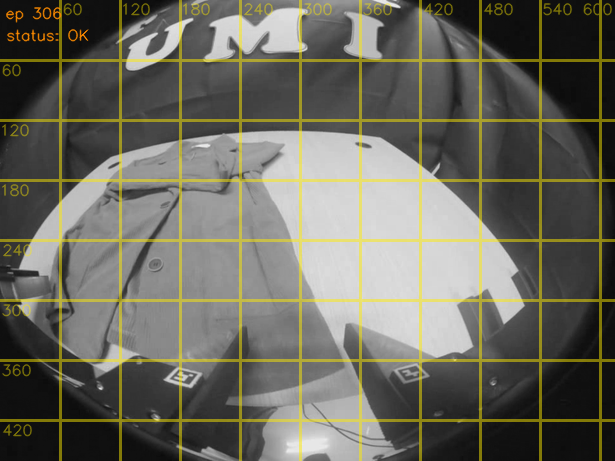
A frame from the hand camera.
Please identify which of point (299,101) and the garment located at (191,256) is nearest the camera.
garment located at (191,256)
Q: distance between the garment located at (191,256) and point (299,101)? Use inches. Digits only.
25.7
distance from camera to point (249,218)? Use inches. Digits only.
10.9
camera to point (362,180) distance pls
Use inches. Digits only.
15.9
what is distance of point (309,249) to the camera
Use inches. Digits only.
10.0
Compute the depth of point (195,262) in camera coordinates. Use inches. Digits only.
8.6
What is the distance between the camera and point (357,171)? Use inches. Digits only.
17.1
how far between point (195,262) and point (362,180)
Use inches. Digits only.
13.8
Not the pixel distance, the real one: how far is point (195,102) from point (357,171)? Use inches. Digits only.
24.0
